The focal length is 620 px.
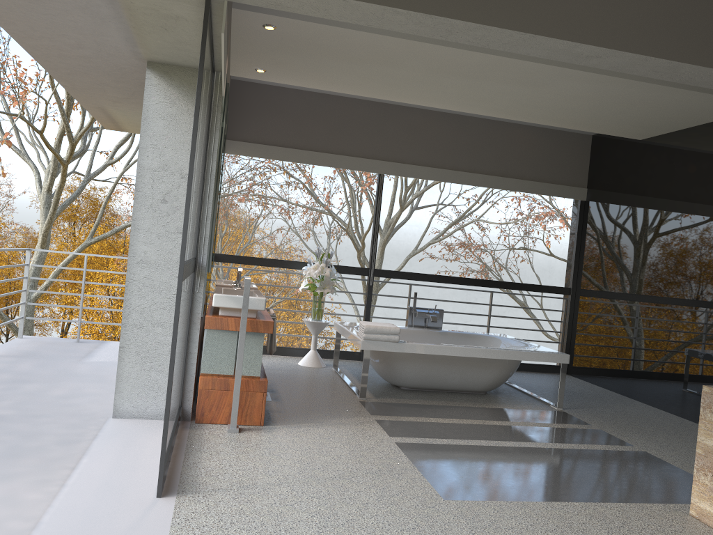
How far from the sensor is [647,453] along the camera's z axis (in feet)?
14.6

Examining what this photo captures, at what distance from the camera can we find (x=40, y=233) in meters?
16.6

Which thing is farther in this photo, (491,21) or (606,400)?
(606,400)

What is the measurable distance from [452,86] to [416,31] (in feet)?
8.37

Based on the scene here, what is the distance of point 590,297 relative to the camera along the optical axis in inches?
291

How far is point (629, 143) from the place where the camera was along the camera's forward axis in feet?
22.8

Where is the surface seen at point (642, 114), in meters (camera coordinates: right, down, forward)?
(2.67, -1.37, 5.77)

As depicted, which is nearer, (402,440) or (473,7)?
(473,7)

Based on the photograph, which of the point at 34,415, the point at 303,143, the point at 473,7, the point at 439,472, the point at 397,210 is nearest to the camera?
the point at 473,7

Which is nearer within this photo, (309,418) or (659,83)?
(309,418)

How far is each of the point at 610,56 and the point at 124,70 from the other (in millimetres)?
3105

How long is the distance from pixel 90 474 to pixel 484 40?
2.88 meters

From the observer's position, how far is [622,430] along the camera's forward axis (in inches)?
198

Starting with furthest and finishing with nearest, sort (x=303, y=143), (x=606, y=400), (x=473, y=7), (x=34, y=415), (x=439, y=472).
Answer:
(x=303, y=143) > (x=606, y=400) > (x=34, y=415) > (x=439, y=472) > (x=473, y=7)

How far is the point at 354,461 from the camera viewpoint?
3.61m

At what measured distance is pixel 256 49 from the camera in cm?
501

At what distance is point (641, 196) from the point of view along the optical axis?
6658 millimetres

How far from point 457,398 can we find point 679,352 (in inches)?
87.0

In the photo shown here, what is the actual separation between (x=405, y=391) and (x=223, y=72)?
11.1ft

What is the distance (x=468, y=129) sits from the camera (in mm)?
7350

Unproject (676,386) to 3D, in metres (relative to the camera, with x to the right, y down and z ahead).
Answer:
(3.05, 1.20, 5.89)

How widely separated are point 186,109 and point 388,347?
99.4 inches

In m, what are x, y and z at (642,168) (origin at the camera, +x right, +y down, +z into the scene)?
(3.10, -1.00, 6.69)
